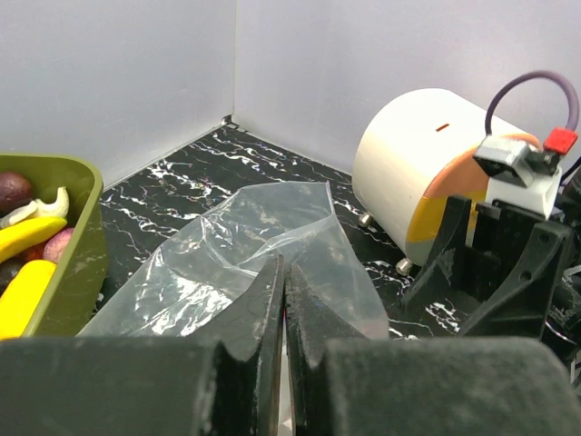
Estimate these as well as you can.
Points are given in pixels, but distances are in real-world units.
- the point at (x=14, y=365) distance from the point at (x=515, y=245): 373 mm
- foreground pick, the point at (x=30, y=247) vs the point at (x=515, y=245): The point at (x=515, y=245)
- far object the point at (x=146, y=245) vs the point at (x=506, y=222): The point at (x=146, y=245)
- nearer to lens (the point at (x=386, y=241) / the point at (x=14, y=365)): The point at (x=14, y=365)
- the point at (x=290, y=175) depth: 844 mm
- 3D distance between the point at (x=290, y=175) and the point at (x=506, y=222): 546 mm
